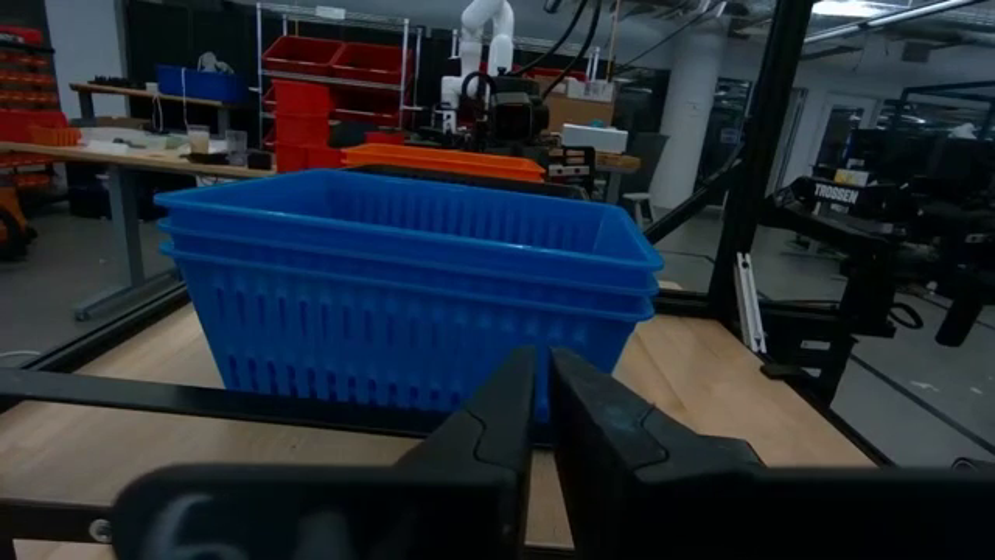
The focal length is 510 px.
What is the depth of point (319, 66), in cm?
415.0
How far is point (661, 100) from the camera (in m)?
5.242
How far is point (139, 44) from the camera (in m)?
4.403
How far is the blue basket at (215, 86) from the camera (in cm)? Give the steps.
True size ~ 70.1 cm
Edge pixels: (157, 78), (246, 91)
Size in the image = sqrt((246 - 157)**2 + (91 - 78)**2) = 90 px
Depth = focal length * true size / size in the image = 510 * 70.1 / 90 = 397.2 cm
